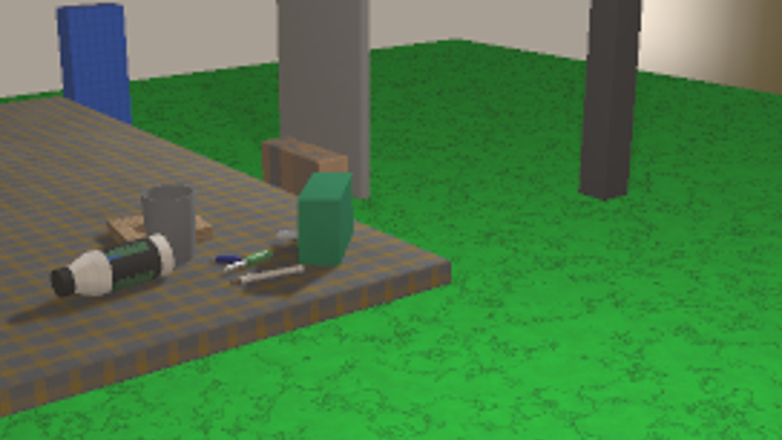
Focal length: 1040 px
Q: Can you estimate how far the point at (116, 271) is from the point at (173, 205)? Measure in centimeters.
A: 11.2
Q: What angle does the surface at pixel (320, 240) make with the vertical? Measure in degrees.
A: 0
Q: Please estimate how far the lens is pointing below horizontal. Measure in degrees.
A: 18
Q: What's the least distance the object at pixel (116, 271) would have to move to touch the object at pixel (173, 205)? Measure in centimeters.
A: 1.3
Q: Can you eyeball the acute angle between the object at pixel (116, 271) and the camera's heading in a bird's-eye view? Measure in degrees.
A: 46
